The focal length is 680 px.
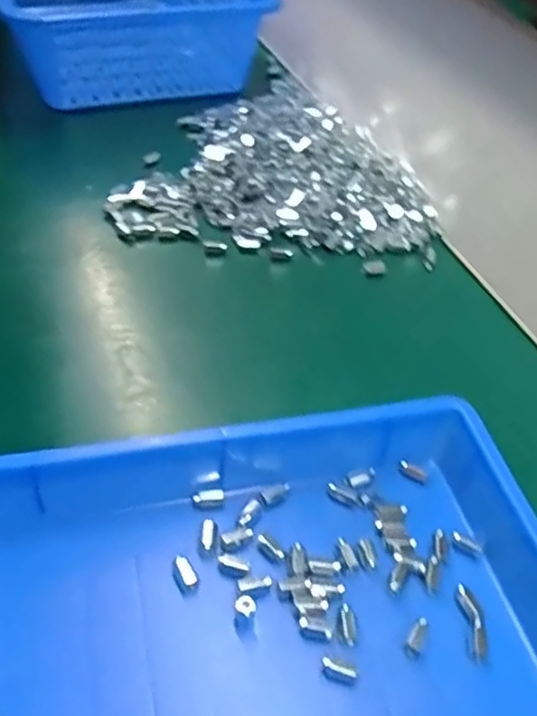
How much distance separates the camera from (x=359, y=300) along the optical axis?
0.696 metres

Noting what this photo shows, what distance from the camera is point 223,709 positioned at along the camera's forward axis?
38.4 cm

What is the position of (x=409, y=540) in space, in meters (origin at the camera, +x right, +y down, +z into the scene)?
(0.098, 0.127, 0.464)

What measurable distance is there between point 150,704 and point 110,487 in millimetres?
139

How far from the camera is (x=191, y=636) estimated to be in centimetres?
41.4

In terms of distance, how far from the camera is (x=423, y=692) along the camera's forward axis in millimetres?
392

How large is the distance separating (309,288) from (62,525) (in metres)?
0.357

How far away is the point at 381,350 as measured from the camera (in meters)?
0.698

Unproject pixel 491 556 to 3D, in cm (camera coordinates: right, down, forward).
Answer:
(15.3, 13.7, 45.9)

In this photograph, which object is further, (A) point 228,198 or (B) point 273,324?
(A) point 228,198

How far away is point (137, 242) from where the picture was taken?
28.01 inches

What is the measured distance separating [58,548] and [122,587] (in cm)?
5.3

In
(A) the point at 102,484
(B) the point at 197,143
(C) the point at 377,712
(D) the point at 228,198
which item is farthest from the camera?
(B) the point at 197,143

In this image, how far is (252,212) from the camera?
0.746 metres

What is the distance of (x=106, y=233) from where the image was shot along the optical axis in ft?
2.370

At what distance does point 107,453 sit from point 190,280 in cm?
29.1

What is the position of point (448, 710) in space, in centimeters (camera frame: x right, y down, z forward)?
(10.5, 20.4, 38.3)

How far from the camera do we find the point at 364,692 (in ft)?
1.282

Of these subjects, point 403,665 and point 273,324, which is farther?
point 273,324

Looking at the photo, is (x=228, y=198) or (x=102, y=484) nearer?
(x=102, y=484)

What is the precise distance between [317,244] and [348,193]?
3.20 inches

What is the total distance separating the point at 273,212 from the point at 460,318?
231 mm

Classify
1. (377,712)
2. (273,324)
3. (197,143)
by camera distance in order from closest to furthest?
(377,712) < (273,324) < (197,143)
